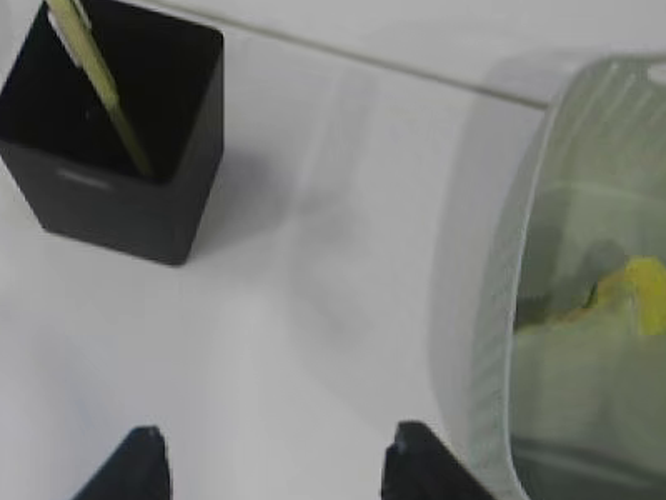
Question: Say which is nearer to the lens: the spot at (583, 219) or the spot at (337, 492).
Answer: The spot at (337, 492)

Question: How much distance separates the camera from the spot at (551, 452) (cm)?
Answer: About 38.1 centimeters

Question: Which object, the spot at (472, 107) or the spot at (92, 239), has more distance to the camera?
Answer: The spot at (472, 107)

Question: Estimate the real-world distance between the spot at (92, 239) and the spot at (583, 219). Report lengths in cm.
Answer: About 24.4 centimeters

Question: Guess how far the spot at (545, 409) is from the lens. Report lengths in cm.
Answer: About 38.7 centimeters

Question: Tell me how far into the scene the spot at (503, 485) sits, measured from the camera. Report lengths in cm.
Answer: About 30.7 centimeters

